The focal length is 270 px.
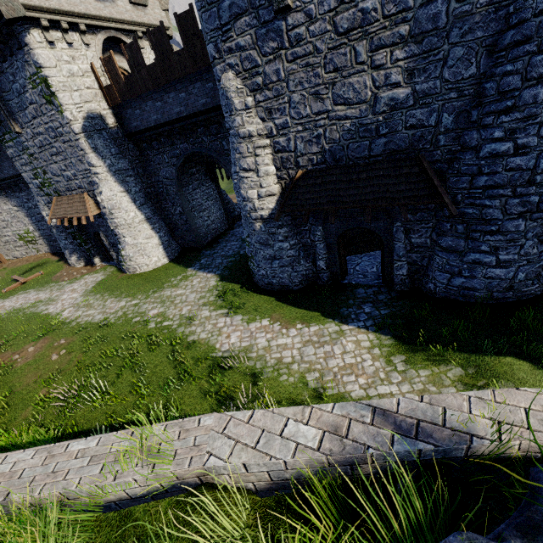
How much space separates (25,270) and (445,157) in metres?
33.7

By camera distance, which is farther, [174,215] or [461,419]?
[174,215]

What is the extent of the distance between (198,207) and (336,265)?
41.0 ft

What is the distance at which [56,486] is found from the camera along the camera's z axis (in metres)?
2.61

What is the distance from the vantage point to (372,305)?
35.9ft

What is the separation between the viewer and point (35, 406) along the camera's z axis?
10.2 meters

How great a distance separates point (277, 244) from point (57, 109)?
48.2ft

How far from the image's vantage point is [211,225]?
71.4 ft

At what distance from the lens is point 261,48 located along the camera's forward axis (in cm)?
914

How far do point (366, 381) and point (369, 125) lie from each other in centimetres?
817

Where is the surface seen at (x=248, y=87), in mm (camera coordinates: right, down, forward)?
(-859, -6766, 10000)

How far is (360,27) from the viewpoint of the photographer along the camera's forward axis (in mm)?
7770

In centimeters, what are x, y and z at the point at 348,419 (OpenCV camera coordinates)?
(71, 138, 253)

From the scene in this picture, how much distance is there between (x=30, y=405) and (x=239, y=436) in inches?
495

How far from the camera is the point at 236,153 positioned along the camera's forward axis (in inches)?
445

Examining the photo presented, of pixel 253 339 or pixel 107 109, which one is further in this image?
pixel 107 109

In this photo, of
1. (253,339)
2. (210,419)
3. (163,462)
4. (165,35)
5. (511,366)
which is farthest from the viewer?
(165,35)

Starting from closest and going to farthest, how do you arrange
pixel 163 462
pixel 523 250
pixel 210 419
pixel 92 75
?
pixel 163 462 < pixel 210 419 < pixel 523 250 < pixel 92 75

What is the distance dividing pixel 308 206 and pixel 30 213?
28812 mm

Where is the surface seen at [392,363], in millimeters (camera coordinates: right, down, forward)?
(3792, 2887, 8516)

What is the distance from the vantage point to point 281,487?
2.63 m

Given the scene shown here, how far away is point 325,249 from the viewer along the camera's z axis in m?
12.2

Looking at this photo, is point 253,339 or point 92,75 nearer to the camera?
point 253,339
